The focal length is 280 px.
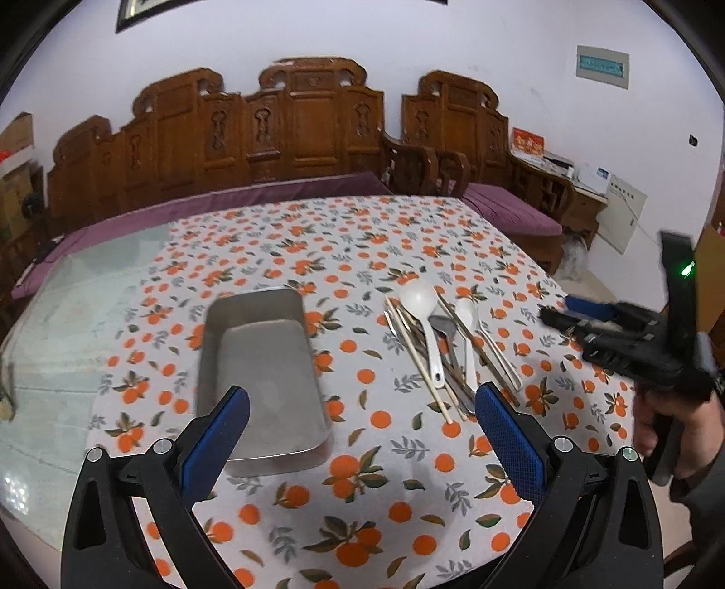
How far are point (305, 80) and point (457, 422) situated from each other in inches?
57.07

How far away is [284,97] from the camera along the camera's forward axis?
100.5 centimetres

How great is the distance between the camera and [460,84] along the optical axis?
42.92 inches

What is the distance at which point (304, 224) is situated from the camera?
591 millimetres

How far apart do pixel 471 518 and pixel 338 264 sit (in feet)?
1.388

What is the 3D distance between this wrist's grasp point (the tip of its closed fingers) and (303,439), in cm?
16.3

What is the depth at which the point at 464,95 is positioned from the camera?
113.6cm

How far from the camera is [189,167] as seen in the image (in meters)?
1.037

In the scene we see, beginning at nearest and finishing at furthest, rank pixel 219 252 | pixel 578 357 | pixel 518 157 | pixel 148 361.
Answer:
1. pixel 148 361
2. pixel 578 357
3. pixel 219 252
4. pixel 518 157

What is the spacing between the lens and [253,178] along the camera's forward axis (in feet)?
3.792

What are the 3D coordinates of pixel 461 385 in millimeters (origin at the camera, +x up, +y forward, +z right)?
(-90, 304, 116)

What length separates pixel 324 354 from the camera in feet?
1.098

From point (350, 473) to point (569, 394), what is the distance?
0.308 metres

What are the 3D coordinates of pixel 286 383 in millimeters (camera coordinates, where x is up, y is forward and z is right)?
(-84, 295, -84)

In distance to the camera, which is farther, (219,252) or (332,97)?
(332,97)

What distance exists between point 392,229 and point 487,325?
312 mm

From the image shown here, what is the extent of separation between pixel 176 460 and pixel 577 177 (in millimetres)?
2165

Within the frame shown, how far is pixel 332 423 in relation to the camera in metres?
0.268

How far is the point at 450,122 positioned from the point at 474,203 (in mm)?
633

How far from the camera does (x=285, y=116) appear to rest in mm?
1057

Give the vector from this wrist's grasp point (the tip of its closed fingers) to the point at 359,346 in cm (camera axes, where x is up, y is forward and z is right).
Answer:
(-1.3, 21.6, -0.3)

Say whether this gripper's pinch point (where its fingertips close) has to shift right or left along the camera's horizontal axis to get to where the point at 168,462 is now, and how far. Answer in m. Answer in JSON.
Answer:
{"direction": "left", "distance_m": 0.057}

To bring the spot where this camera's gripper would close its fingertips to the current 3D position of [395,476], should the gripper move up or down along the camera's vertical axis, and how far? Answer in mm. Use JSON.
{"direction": "down", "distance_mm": 124}

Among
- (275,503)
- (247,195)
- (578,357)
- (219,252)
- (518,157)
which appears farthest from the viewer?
(518,157)

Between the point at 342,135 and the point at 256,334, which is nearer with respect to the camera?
the point at 256,334

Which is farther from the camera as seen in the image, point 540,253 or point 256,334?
point 540,253

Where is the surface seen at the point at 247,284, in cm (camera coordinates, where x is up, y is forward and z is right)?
(3.9, 42.4, -18.6)
